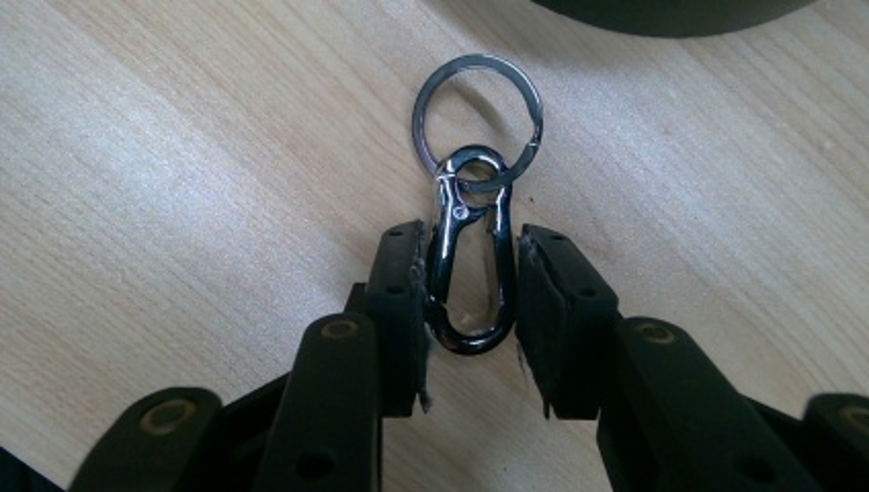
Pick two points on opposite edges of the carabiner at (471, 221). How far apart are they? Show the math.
Real size ≈ 4.7 cm
Edge pixels: (471, 146), (471, 353)
Apparent size = 353 - 146 = 207 px
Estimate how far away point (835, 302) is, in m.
0.117
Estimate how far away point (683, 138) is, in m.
0.111
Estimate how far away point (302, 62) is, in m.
0.104
